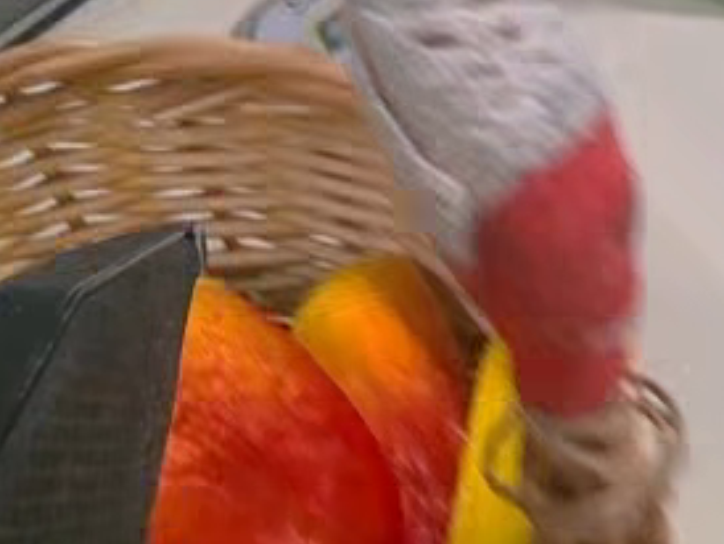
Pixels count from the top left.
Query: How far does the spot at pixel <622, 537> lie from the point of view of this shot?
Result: 5.1 inches
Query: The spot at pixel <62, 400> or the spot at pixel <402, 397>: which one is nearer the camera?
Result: the spot at pixel <62, 400>
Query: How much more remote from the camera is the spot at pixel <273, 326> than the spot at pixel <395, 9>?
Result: 5.0 inches
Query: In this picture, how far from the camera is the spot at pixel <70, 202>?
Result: 10.2 inches
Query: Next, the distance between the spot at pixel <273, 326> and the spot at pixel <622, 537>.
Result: 4.1 inches
